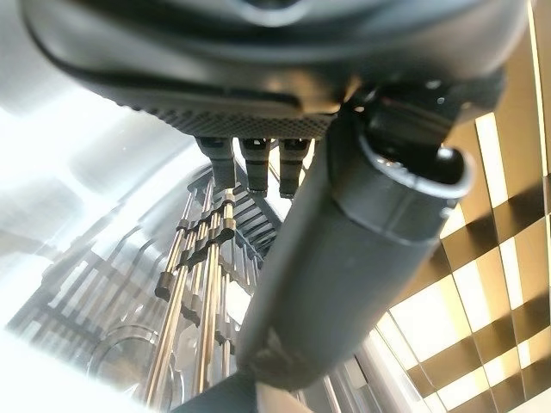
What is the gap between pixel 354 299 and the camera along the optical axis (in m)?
0.064

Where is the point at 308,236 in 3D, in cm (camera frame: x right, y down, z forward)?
(0.5, 0.5, 6.1)

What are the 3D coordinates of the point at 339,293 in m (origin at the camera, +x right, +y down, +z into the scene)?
(0.013, 0.019, 0.063)

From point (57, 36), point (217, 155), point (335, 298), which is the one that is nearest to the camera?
point (57, 36)

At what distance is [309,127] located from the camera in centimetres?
7.4

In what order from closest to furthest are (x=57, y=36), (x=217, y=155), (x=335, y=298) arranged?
(x=57, y=36)
(x=335, y=298)
(x=217, y=155)

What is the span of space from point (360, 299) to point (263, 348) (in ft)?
0.114

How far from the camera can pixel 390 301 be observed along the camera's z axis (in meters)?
0.069

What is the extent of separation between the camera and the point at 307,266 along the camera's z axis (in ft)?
0.207

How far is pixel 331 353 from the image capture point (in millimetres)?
73

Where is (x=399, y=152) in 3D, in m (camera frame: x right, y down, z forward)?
(0.026, -0.015, 0.060)

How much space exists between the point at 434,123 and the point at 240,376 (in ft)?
0.310

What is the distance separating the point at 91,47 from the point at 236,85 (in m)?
0.025

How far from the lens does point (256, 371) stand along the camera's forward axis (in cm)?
8.4

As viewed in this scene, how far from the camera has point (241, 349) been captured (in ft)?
0.286

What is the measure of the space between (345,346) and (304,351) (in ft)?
0.038

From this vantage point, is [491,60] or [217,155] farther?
[217,155]

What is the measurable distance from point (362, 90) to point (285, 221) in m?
0.036

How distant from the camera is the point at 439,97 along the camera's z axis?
53mm

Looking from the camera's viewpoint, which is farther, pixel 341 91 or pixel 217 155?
pixel 217 155

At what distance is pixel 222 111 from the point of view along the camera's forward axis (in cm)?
6.3

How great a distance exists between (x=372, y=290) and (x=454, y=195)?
0.091ft

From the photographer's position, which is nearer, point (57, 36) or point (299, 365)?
point (57, 36)
